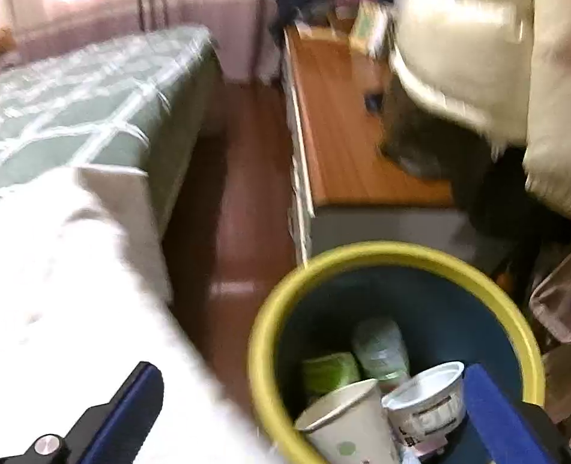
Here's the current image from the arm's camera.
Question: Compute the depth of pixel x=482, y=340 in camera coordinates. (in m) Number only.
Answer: 0.302

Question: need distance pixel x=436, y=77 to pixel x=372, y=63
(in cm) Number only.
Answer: 107.2

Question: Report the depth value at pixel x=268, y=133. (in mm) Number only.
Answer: 2200

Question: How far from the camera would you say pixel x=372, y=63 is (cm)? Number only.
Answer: 126.1

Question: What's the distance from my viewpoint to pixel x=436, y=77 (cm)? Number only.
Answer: 31.9

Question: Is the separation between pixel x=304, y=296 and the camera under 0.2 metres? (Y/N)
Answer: N

